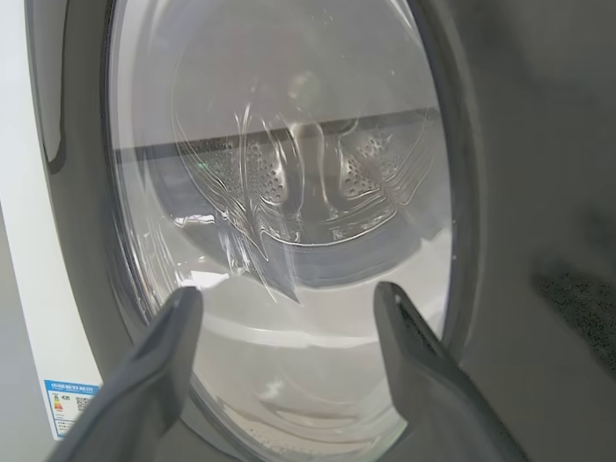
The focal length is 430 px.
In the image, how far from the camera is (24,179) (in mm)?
386

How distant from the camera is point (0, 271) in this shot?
2.865ft

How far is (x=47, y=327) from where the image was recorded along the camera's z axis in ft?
1.528

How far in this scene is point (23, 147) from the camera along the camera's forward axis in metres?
0.371

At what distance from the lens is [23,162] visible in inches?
14.88

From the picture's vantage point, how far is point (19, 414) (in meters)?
0.597

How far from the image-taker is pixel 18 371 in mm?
662

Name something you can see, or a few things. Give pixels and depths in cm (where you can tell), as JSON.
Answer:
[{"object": "blue label", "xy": [68, 402], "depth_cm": 51.9}, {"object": "window", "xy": [283, 178]}]

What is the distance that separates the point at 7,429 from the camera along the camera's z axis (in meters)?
0.575
